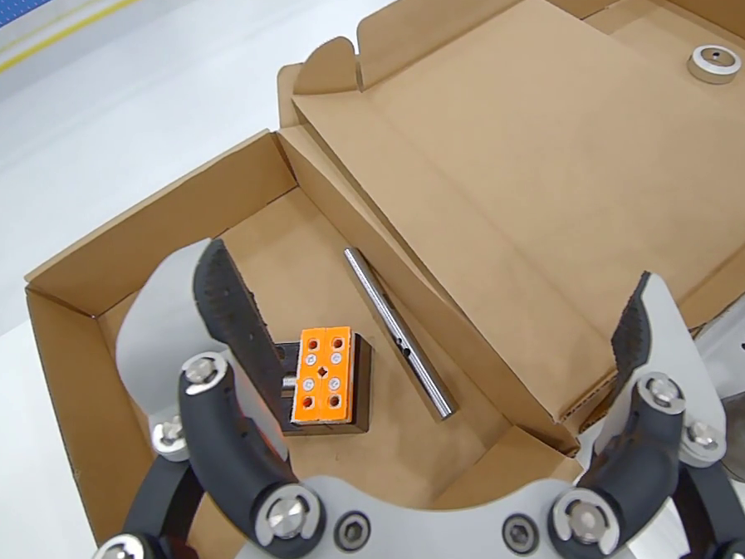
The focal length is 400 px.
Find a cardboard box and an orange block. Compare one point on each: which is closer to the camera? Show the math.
Cardboard box: at (537, 144), depth ≈ 30.5 cm
Orange block: at (324, 397), depth ≈ 23.1 cm
Depths: 23.1 < 30.5
Answer: orange block
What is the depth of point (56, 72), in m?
1.776
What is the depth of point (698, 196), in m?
0.267
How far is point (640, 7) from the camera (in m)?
0.483
